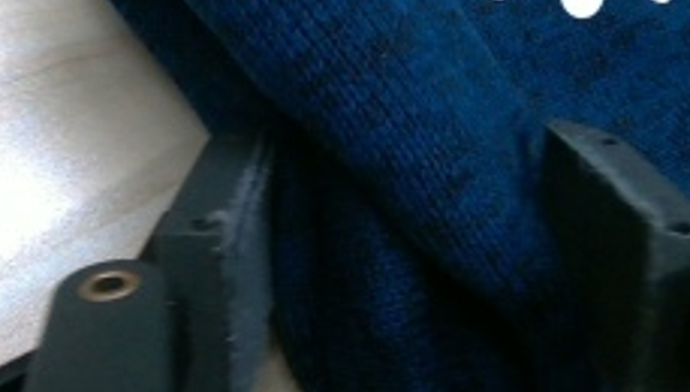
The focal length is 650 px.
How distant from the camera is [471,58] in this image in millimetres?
84

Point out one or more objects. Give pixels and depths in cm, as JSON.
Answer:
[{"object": "garment", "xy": [498, 28], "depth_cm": 9.5}]

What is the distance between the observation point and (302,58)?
0.07 m

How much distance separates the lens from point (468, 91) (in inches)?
3.19

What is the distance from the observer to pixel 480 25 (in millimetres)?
92

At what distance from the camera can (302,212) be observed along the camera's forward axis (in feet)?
0.29

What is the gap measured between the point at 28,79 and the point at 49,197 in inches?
0.84

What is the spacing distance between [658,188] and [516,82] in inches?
1.08

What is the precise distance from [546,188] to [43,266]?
73mm

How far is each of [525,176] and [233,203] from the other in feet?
0.14

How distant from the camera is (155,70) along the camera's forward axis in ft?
0.38

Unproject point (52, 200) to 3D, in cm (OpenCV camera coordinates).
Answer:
(-4.4, 0.1, 10.0)

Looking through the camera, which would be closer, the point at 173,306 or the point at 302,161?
the point at 173,306

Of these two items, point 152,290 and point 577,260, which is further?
point 577,260

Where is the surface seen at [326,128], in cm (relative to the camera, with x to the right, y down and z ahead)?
(-0.2, -0.8, 7.4)

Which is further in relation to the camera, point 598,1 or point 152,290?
point 598,1

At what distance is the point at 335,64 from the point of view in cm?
7.2

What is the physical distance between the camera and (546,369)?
0.08 metres
